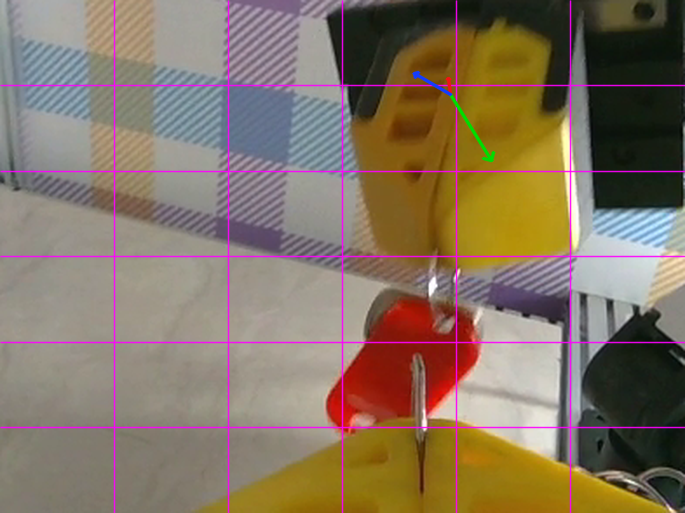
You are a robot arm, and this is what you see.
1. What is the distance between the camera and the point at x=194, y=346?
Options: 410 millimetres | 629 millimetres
629 millimetres
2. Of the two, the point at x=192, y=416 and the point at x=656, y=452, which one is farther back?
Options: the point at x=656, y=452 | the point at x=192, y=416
the point at x=192, y=416
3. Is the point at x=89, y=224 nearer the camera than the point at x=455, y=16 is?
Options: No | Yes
No
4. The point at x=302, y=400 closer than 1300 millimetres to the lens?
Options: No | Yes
Yes
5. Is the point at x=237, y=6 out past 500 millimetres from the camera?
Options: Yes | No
Yes
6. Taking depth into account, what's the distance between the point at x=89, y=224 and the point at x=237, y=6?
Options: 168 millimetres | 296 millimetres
296 millimetres
